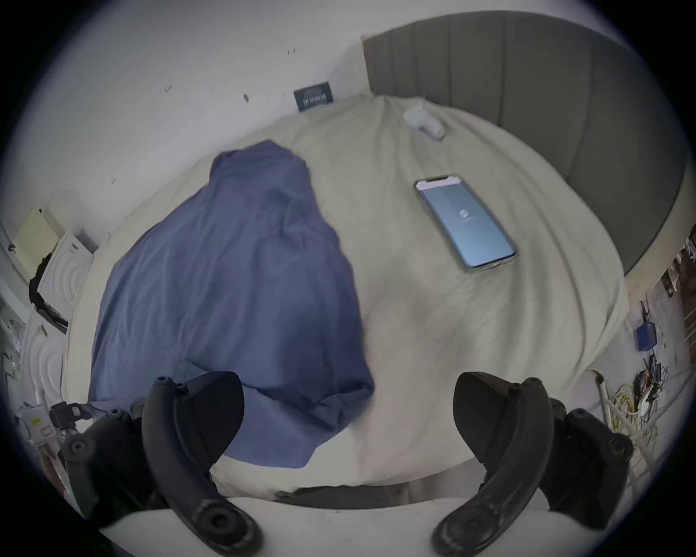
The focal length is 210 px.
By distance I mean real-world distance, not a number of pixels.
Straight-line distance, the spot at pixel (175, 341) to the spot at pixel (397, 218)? The spot at pixel (175, 341) and the spot at pixel (397, 218) sit about 31.2 cm from each other.
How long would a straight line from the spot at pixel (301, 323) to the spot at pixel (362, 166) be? The Euclidean distance from the spot at pixel (301, 323) to the spot at pixel (362, 166) measures 25.1 cm.
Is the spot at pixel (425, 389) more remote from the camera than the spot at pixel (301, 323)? no
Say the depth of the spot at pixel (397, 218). From the look of it, the spot at pixel (397, 218) is 22.2 cm from the camera.
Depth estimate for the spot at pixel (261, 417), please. The camera is separated from the spot at pixel (261, 417) by 14.0 cm.
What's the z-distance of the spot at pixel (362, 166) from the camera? Relative to the camera, the spot at pixel (362, 166) sits at a depth of 29.1 cm.
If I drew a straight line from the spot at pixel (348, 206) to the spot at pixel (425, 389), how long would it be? The 3D distance between the spot at pixel (348, 206) and the spot at pixel (425, 389) comes to 21.5 cm.
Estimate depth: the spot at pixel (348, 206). The z-distance from the camera to the spot at pixel (348, 206) is 24.8 cm.
